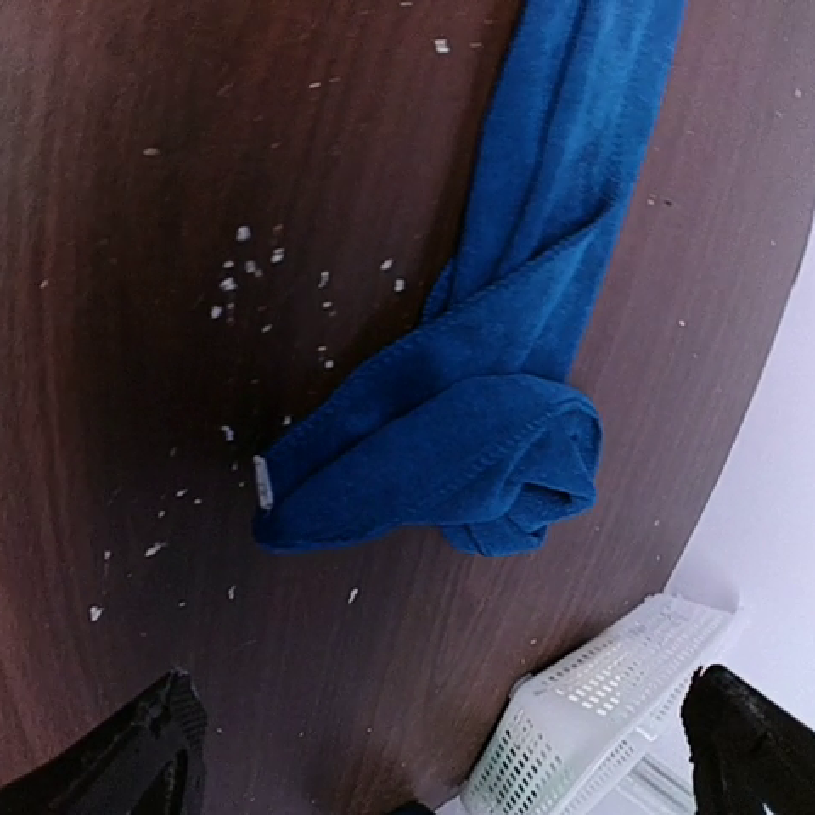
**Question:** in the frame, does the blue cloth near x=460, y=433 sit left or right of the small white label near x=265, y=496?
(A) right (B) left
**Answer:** (A)

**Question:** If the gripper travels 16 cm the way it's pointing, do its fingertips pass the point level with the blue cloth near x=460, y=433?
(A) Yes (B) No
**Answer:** (A)

